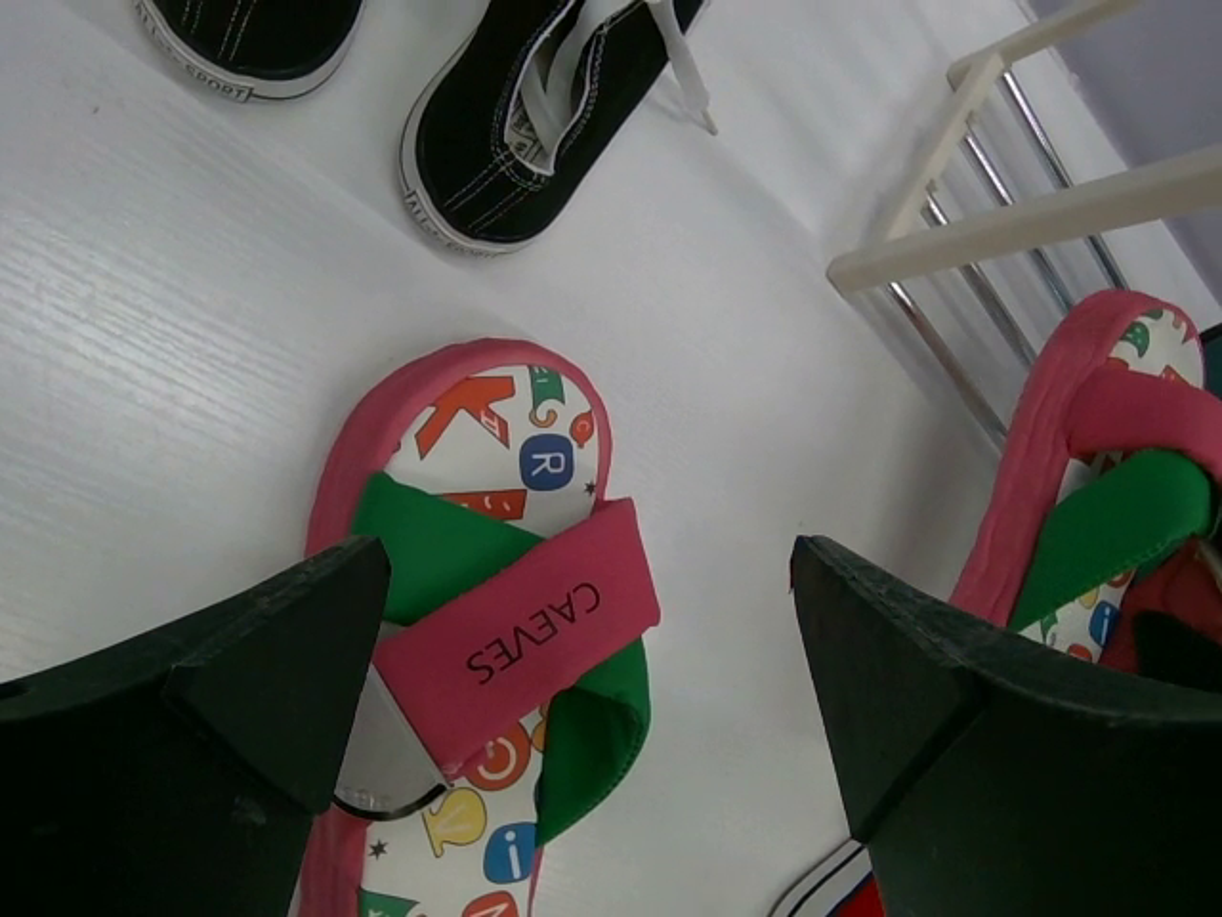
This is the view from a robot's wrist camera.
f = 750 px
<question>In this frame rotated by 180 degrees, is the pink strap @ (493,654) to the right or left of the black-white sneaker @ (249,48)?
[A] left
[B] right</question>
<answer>[A] left</answer>
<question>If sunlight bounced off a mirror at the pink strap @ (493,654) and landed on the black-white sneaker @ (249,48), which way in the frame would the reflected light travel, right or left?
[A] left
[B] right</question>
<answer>[A] left</answer>
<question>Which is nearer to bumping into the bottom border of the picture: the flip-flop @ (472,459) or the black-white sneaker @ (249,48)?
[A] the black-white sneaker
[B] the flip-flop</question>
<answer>[B] the flip-flop</answer>
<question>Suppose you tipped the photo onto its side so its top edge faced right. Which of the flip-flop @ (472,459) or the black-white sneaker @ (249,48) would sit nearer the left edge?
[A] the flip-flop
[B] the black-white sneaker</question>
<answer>[A] the flip-flop</answer>
